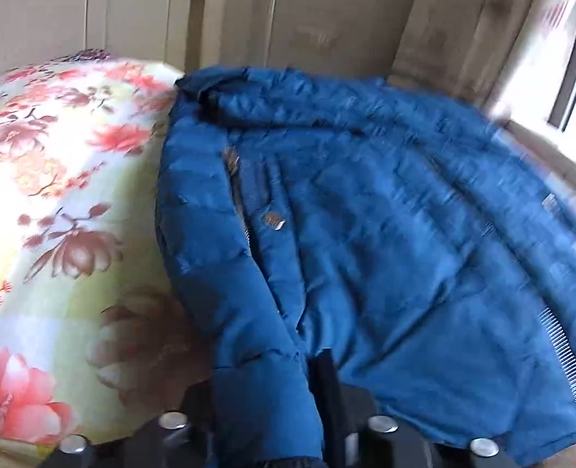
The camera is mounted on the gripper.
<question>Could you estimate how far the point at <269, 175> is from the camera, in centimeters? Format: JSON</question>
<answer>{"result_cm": 25.4}</answer>
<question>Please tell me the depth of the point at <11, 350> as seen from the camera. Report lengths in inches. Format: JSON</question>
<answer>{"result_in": 4.8}</answer>
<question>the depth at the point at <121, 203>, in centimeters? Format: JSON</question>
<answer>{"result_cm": 23.7}</answer>
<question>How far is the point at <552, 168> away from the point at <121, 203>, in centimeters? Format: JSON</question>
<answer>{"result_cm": 84.6}</answer>
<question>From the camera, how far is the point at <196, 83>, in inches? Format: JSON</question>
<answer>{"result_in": 14.7}</answer>
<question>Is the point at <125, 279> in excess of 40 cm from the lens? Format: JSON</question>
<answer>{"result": false}</answer>
